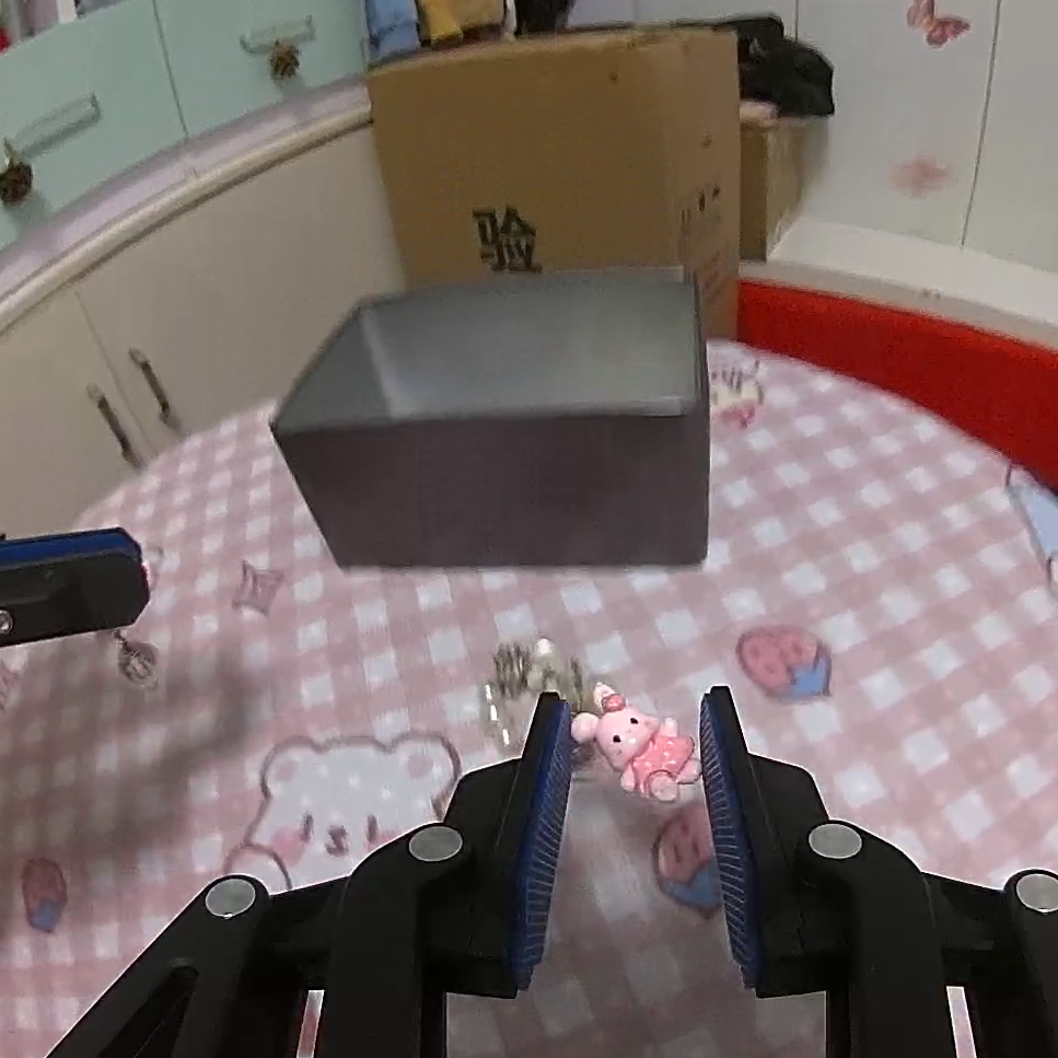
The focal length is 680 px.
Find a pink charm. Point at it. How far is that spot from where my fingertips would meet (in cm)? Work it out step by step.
Where the fingertips would meet: at (634, 743), depth ≈ 12.9 cm
Pink charm: at (643, 747), depth ≈ 12.5 cm
Ahead = object depth − fingertip depth = 12.5 − 12.9 = -0.4 cm
Right of the fingertips ≈ 0.2 cm
Down from the fingertips ≈ 0.0 cm
Total distance = √(ahead² + right² + down²) = √((-0.4)² + 0.2² + 0.0²) = 0.4 cm
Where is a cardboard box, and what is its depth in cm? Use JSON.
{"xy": [771, 150], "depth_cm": 101.0}
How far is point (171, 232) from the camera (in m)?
0.598
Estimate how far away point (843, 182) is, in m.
1.236
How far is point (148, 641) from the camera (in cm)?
22.6
